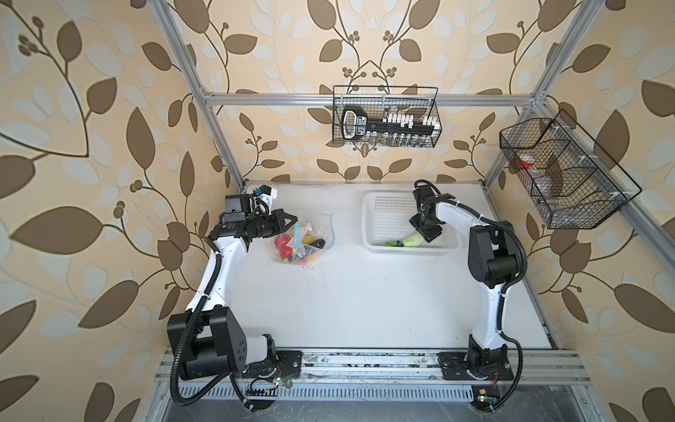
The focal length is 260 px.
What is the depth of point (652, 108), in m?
0.588
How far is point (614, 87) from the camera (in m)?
0.672
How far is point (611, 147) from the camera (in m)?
0.672
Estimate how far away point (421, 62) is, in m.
0.851
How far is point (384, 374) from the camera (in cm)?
73.9
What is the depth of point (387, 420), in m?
0.675
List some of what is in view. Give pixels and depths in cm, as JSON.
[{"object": "aluminium base rail", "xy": [321, 374], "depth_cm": 73.8}, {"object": "red capped clear bottle", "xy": [527, 160], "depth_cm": 81.8}]
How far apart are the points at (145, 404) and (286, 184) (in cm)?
87.2
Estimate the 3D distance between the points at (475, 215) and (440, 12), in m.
0.595
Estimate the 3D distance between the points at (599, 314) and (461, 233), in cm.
46.9
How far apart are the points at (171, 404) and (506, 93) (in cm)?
142.8
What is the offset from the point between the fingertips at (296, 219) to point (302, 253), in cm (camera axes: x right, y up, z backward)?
1.8, -11.1, -1.9
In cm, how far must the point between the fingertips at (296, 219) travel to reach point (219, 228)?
26.1
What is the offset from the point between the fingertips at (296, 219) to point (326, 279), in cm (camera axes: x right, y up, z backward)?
8.5, -22.3, -12.1
